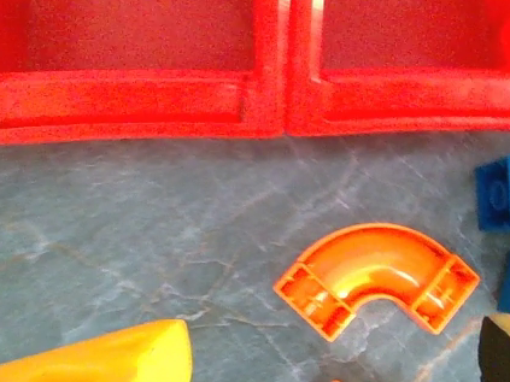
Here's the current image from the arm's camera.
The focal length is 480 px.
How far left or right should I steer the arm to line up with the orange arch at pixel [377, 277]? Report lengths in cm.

right by 2.0 centimetres

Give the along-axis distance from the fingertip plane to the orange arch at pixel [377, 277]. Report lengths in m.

approx. 0.094 metres

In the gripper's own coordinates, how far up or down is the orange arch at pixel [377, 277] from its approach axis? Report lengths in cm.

down by 6.1 centimetres

